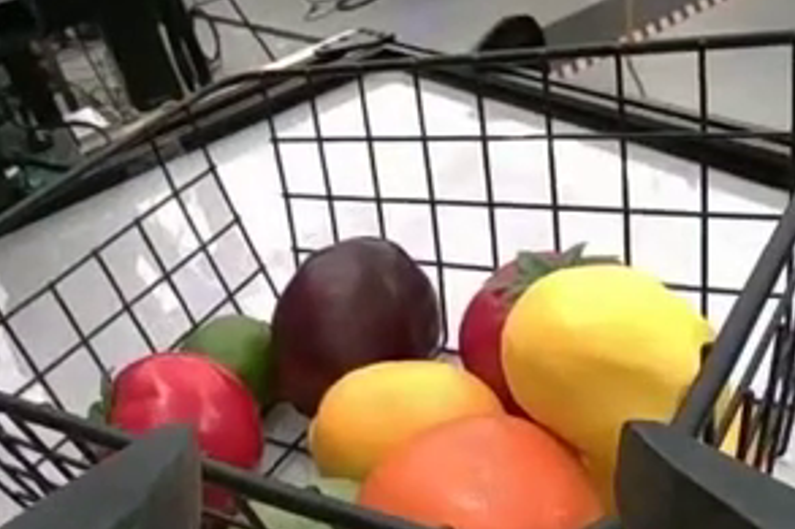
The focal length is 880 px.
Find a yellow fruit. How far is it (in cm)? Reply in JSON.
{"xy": [392, 400], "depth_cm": 30.1}
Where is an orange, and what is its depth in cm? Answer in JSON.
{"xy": [484, 481], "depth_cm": 22.6}
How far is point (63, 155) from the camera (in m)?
0.82
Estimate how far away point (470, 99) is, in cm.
71.1
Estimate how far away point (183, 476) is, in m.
0.10
